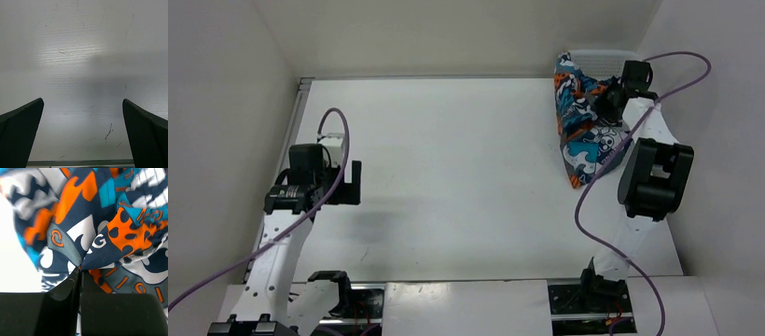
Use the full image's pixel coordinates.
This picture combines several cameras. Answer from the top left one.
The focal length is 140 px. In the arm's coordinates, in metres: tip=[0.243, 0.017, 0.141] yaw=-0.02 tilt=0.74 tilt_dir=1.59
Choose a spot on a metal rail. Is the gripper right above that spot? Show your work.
Metal rail: pixel (80, 163)
Spot straight below the gripper: (87, 84)
Offset right in the picture ≈ -0.014 m
Offset up in the picture ≈ -0.184 m
Picture right, in the arm's axes = (cos(yaw), sin(yaw)) = (cos(-0.02), sin(-0.02)) = (1.000, -0.020)
Picture up, in the arm's axes = (-sin(yaw), cos(yaw)) = (0.020, 1.000)
Move = offset right · picture right + offset up · picture up = -0.014 · (1.000, -0.020) + (-0.184) · (0.020, 1.000) = (-0.018, -0.184) m
Goal = tip + move = (0.243, 0.017) + (-0.018, -0.184) = (0.225, -0.167) m
Distance to move = √((-0.018)² + (-0.184)²) = 0.185 m
Lined up (within 0.02 m)? 0.185 ≥ 0.02, so no
